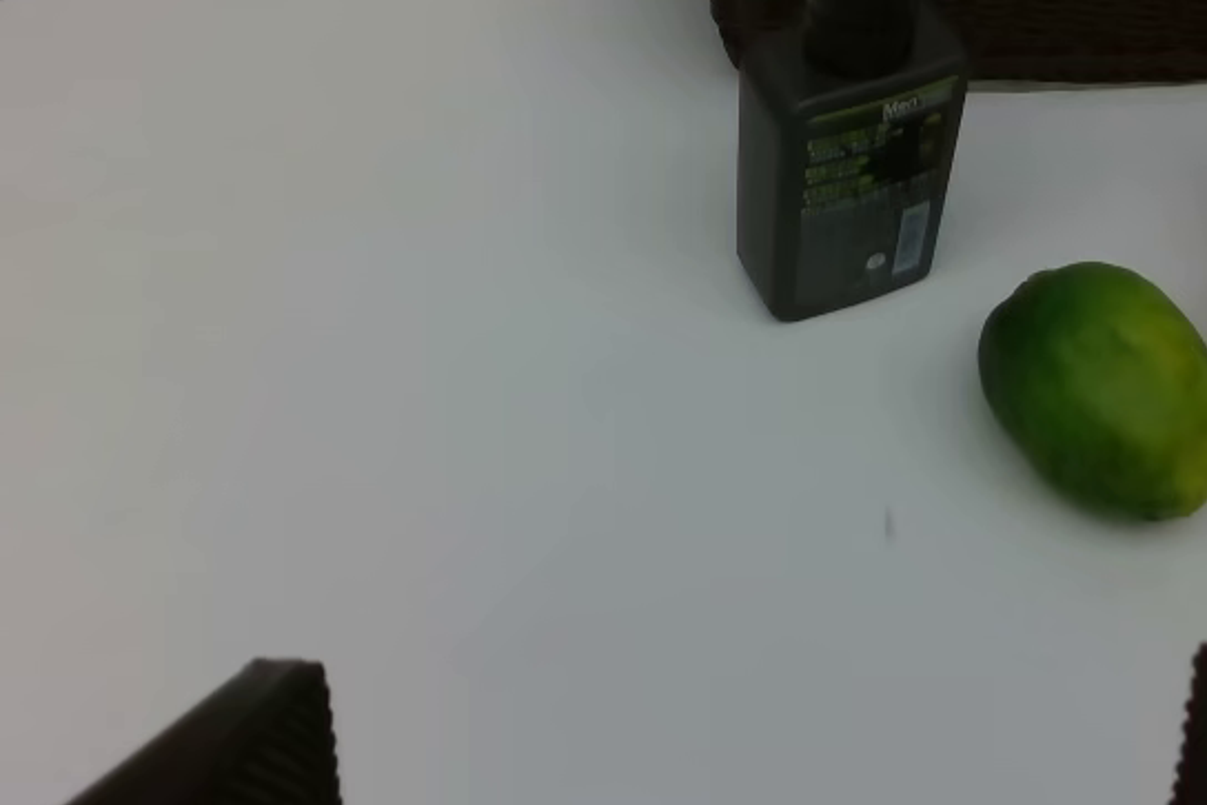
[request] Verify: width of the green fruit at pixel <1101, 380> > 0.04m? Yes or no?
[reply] Yes.
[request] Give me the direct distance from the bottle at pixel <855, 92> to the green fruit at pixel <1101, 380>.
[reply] 0.092m.
